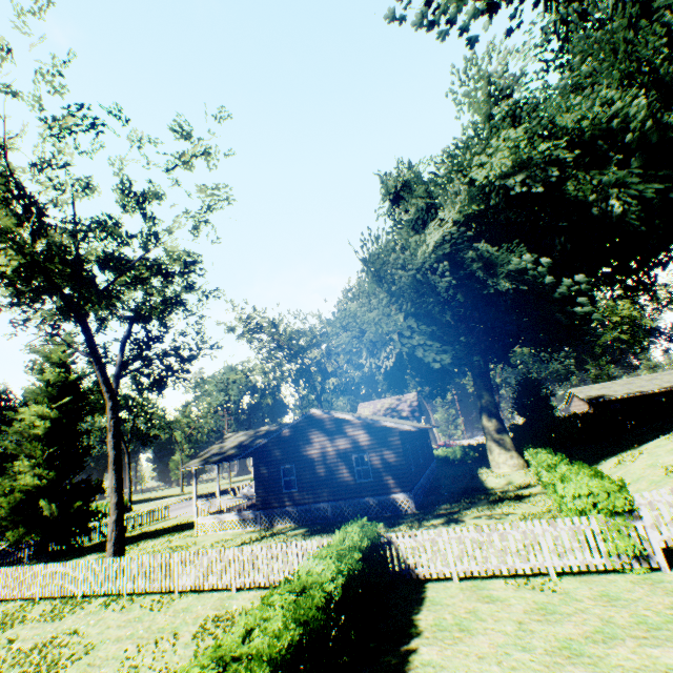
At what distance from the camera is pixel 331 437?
2147cm

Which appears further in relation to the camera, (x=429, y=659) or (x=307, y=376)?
(x=307, y=376)

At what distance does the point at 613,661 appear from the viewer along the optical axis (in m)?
5.76

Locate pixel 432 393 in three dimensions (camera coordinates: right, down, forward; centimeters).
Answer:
(937, 558, 3278)

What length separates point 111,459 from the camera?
656 inches

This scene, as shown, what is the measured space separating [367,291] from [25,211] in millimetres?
22129

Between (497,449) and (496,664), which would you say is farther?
(497,449)

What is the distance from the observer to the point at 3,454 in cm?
5272

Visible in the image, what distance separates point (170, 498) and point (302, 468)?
52.1 meters

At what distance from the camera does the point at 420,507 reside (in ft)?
64.8

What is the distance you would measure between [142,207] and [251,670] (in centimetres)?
1756

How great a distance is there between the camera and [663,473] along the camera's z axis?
526 inches

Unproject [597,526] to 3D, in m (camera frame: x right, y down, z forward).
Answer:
(6.92, 5.02, 8.91)

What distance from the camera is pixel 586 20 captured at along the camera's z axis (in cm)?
2250

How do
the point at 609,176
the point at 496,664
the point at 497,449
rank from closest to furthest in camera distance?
1. the point at 496,664
2. the point at 609,176
3. the point at 497,449

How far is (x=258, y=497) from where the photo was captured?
22.2 metres

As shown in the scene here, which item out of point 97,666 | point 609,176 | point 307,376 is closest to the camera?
point 97,666

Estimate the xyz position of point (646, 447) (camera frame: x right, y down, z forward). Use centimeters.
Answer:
(1645, 589, 1788)

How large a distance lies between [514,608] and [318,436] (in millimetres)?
14914

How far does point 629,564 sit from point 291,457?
17.1 meters

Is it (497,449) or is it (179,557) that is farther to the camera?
(497,449)

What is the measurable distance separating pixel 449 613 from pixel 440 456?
3589cm

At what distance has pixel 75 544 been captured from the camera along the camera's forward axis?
79.9 feet
